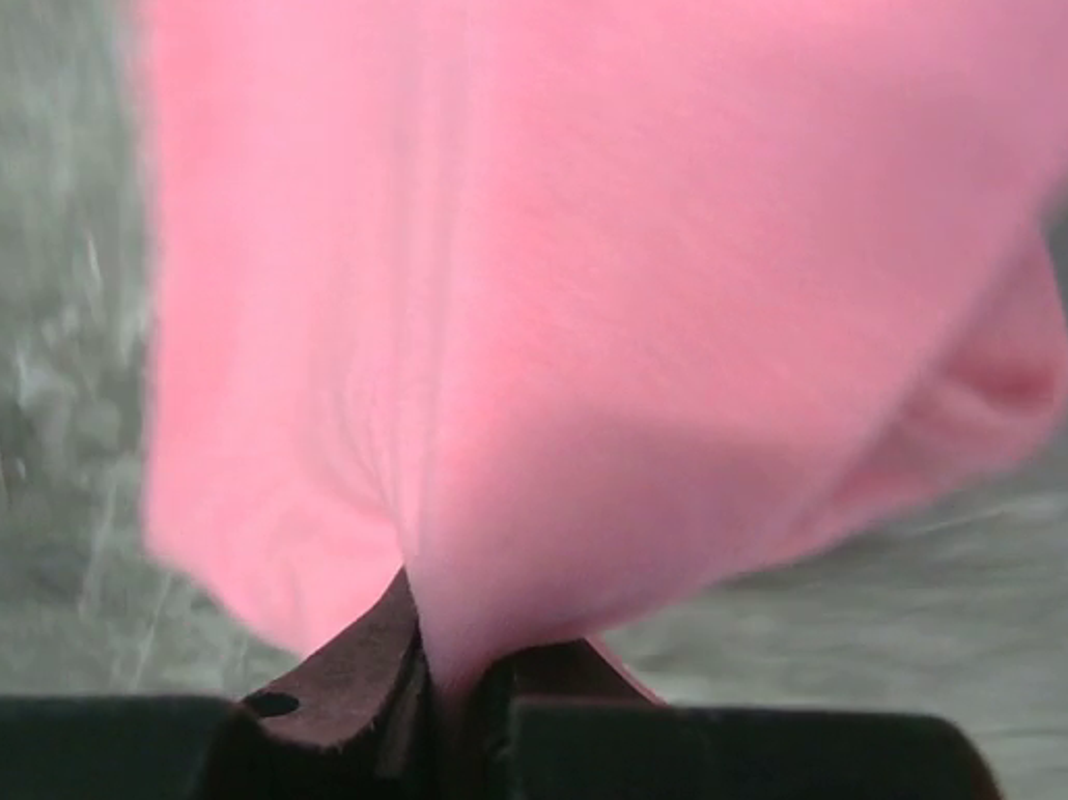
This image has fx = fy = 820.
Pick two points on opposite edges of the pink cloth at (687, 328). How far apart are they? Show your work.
Actual span ≈ 23.4 cm
Edge pixels: (156, 328), (1064, 328)
Span in the image = 1064 - 156 = 908 px
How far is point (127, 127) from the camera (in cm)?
22.0
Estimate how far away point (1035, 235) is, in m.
0.172
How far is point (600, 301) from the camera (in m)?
0.177
